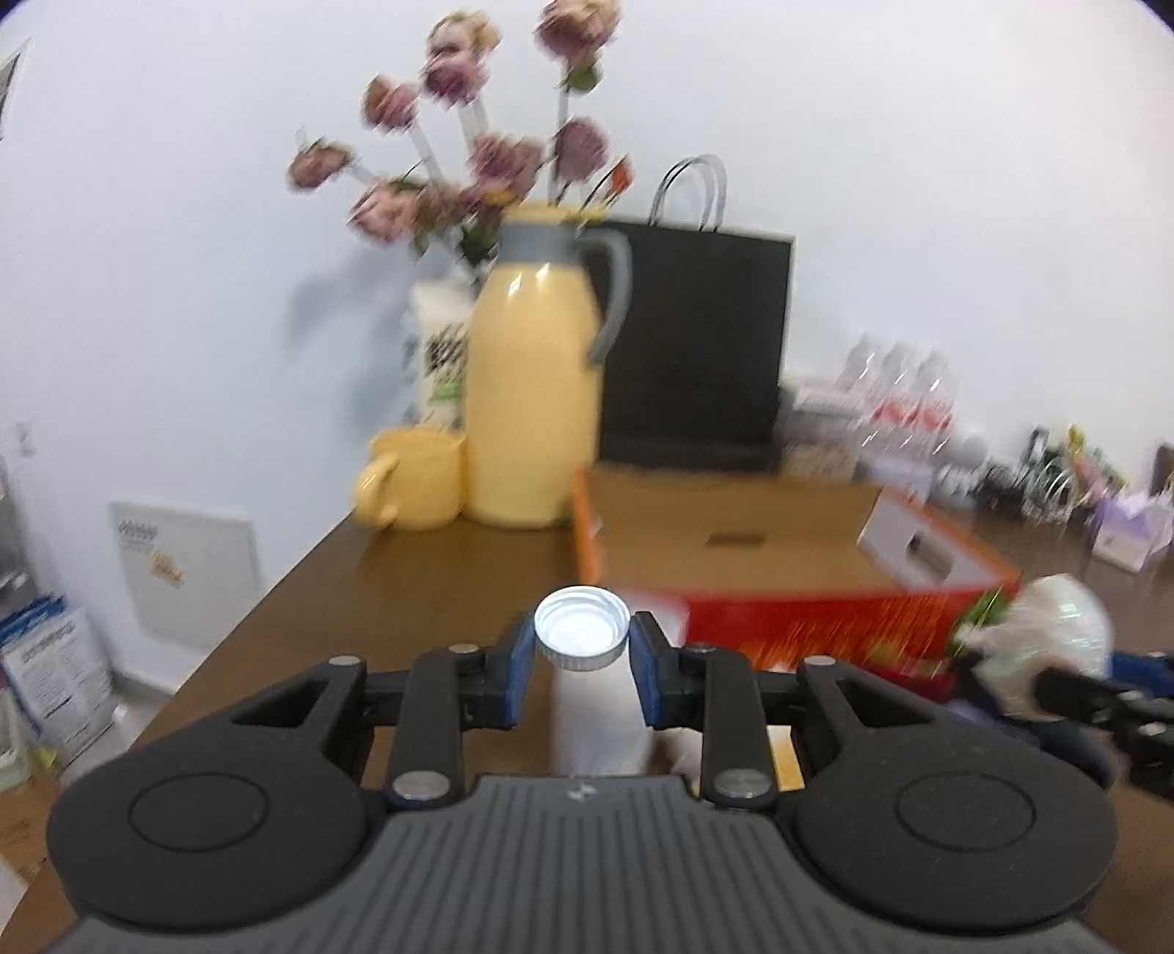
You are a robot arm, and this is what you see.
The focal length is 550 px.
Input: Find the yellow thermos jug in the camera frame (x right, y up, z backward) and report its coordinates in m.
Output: (-0.039, 0.131, -0.486)
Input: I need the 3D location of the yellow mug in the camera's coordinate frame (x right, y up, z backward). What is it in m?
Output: (-0.163, 0.005, -0.499)
